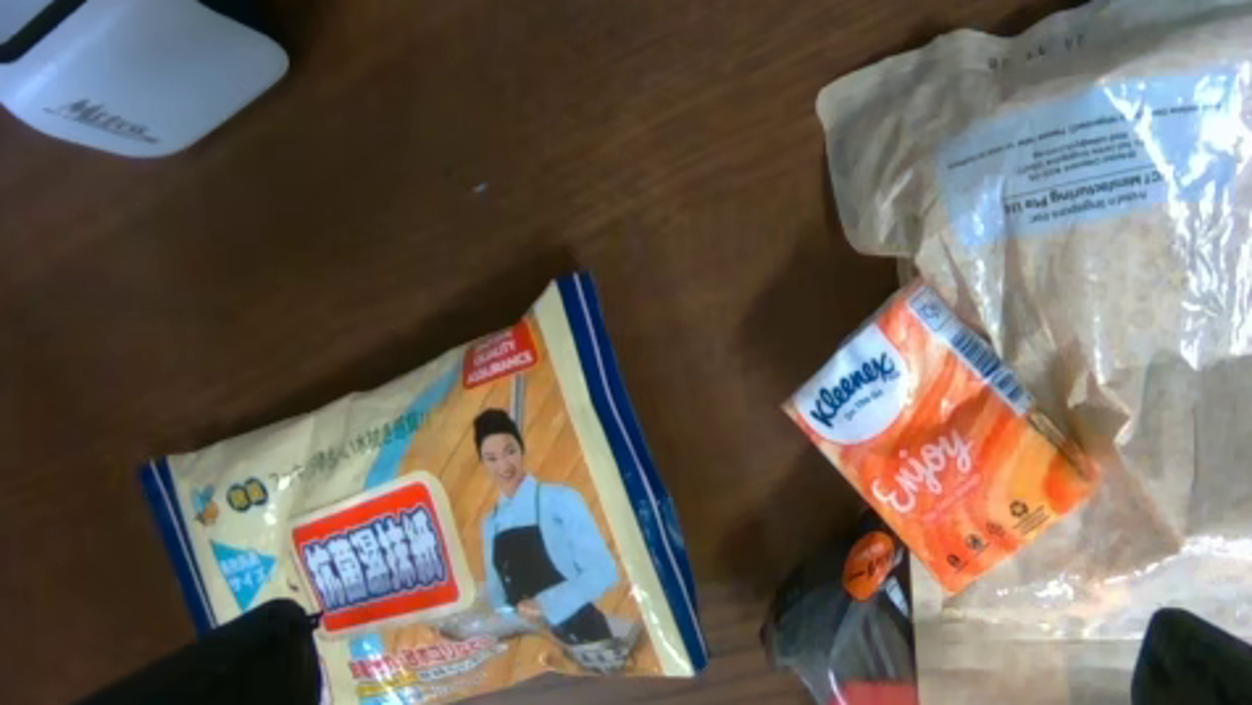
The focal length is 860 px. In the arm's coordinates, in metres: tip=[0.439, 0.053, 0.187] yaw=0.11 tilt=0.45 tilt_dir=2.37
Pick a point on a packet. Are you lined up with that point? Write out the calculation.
Packet: at (448, 509)
Where the gripper would land: (885, 419)
Error right in the image ≈ -0.148 m
Error up in the image ≈ -0.041 m
Image right, in the arm's axes = (cos(yaw), sin(yaw)) = (cos(0.11), sin(0.11)) = (0.994, 0.110)
Image up, in the arm's axes = (-sin(yaw), cos(yaw)) = (-0.110, 0.994)
Move = error right × image right + error up × image up = -0.148 × (0.994, 0.110) + (-0.041) × (-0.110, 0.994) = (-0.143, -0.057) m
New position = tip + move = (0.439, 0.053) + (-0.143, -0.057) = (0.296, -0.004) m
Distance to move = √((-0.143)² + (-0.057)²) = 0.154 m
Lined up (within 0.02 m)? 0.154 ≥ 0.02, so no
